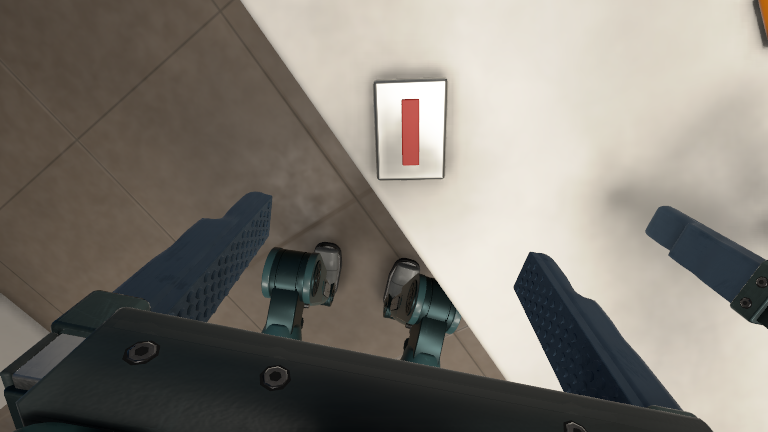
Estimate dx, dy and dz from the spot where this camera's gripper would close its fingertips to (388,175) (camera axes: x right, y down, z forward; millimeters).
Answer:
(-3, -41, 103)

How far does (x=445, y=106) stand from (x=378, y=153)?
2.18 inches

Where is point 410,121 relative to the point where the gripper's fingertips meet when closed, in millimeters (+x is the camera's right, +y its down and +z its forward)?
(12, -75, 85)

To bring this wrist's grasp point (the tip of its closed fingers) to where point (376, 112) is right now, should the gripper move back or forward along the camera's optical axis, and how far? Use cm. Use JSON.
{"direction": "forward", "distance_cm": 8.7}

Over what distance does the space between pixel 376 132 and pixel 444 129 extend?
4.7 cm

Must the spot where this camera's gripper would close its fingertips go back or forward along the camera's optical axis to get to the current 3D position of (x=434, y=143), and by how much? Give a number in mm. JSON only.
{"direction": "forward", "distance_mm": 93}

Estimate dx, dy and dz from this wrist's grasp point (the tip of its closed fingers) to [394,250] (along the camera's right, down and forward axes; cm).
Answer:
(2.8, 10.0, 98.2)

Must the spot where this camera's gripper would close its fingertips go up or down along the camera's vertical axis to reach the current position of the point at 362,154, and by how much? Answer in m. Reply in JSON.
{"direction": "up", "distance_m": 0.058}

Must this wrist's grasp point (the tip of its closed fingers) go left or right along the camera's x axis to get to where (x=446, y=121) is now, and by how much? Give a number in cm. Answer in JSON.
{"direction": "right", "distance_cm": 3.6}

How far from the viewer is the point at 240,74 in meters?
0.95

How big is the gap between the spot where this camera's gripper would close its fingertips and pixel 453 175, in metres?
0.13

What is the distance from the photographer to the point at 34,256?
1.22 meters

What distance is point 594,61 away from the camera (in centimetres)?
23.0

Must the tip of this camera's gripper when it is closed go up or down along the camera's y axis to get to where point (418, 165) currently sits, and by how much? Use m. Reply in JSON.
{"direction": "up", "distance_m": 0.048}

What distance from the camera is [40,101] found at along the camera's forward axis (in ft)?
3.29

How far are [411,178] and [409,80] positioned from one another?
67mm

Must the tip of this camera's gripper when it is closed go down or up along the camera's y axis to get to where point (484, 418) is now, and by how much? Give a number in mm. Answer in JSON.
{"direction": "down", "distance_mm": 21}

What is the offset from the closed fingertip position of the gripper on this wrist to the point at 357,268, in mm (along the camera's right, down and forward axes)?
(-94, 163, 1016)

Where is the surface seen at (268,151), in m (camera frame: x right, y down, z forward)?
(-0.337, -0.188, 1.027)

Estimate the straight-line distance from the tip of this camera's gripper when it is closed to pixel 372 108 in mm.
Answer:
132
